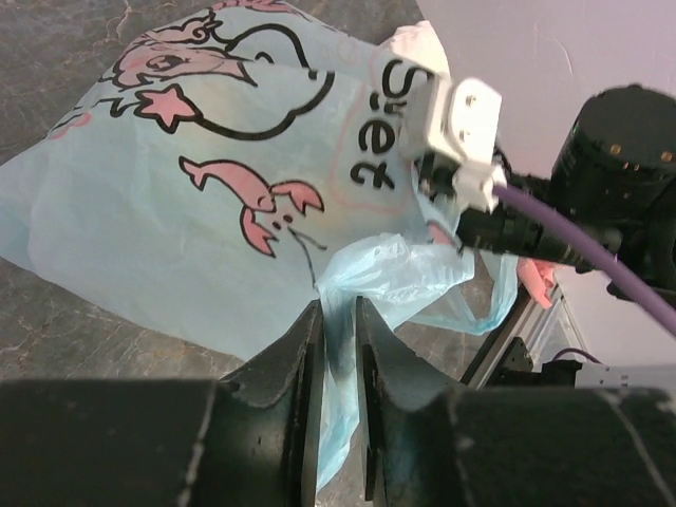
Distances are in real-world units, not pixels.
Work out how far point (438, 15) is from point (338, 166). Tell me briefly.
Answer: It comes to 629mm.
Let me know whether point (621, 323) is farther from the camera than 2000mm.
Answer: No.
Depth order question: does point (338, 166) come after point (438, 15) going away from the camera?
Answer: No.
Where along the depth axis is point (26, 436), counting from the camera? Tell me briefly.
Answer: It's roughly 31mm from the lens.
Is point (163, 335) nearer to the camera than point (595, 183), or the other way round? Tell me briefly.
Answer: I'd say point (595, 183).
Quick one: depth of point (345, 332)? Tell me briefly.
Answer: Depth: 144mm.
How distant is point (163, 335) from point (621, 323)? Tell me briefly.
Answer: approx 854mm
